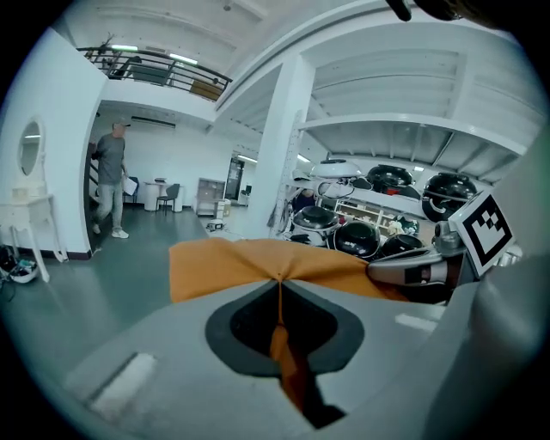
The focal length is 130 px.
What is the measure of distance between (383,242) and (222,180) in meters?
4.375

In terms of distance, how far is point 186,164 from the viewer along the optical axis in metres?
3.087

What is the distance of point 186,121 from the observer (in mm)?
2569

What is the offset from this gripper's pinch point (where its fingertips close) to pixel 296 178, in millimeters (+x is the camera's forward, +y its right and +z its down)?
(650, 117, -292)

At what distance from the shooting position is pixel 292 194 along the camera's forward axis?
988 millimetres

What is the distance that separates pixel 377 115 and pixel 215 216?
14.085 ft

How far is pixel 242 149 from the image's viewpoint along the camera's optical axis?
4489mm

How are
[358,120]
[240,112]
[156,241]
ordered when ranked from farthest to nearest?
[240,112] > [156,241] > [358,120]

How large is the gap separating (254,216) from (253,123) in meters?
2.815

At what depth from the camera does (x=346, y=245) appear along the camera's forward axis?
0.673m

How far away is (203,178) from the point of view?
3554mm

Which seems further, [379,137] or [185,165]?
[185,165]

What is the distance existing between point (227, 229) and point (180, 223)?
1.238m

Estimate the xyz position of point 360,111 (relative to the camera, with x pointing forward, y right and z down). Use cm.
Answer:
(143.1, 127.9, -161.9)

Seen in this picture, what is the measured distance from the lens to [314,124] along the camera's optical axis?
0.714 metres

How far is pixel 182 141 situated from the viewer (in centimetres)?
280.0

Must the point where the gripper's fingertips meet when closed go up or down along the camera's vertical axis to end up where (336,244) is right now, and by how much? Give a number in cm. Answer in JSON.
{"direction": "down", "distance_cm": 10.2}

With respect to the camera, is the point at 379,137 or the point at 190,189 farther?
the point at 190,189

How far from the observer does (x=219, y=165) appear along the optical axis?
3.792 meters

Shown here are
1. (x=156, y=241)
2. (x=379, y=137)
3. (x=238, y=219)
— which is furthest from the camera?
(x=238, y=219)

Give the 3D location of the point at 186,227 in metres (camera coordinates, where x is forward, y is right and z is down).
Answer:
(2.366, -1.831, 0.196)

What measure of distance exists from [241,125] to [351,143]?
9.767ft

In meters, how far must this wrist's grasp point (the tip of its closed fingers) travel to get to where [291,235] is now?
0.762

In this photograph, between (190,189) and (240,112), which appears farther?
(190,189)

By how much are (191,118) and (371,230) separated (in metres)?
3.612

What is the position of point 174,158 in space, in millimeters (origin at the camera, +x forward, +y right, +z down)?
(2801, -2753, -1603)

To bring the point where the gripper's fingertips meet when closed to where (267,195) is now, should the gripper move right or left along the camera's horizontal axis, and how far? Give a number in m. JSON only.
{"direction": "left", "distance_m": 0.069}
